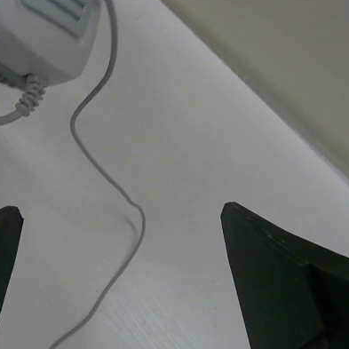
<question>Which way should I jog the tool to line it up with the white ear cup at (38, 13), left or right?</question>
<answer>left</answer>
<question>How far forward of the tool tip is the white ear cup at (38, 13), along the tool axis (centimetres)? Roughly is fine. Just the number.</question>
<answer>6</answer>
